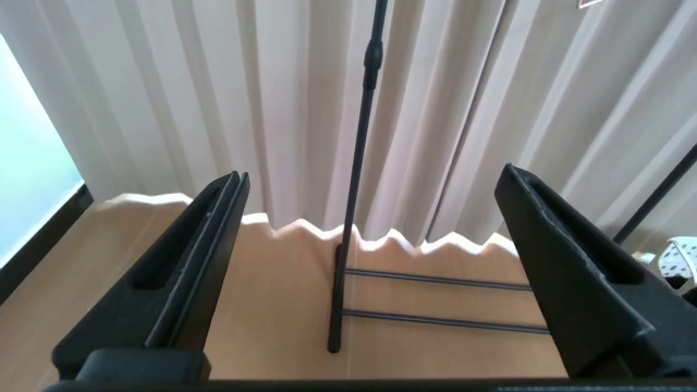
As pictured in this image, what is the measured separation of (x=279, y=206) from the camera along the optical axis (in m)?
1.37

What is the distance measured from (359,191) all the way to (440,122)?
0.38 meters

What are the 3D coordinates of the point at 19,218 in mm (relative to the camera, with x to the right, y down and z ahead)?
(-1105, 78, 1191)

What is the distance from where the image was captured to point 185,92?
1.10 m

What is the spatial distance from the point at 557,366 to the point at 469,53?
3.239 ft

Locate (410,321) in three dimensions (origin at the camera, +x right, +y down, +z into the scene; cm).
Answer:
(21.9, 42.1, 117.7)

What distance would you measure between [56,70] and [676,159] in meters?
1.97

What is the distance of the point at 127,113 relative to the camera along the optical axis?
1.17 meters

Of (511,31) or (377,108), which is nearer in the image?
(511,31)

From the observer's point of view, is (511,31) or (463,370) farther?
(463,370)

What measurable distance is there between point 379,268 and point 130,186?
1.03 m

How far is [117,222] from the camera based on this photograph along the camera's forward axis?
140.4cm

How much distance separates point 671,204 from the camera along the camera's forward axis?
4.037 ft

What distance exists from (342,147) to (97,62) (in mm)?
782

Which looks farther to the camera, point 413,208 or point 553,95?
point 413,208

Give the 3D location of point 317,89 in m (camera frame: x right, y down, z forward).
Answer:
(-0.080, -0.315, 1.054)

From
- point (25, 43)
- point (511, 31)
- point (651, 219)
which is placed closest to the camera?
point (511, 31)

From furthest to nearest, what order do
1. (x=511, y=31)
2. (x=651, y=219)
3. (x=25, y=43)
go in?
(x=651, y=219)
(x=25, y=43)
(x=511, y=31)

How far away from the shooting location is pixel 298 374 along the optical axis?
102.2 centimetres

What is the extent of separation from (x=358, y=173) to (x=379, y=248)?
597 mm

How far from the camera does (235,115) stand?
1.14 metres

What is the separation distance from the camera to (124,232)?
1.37m

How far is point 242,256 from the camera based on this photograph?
1.33m
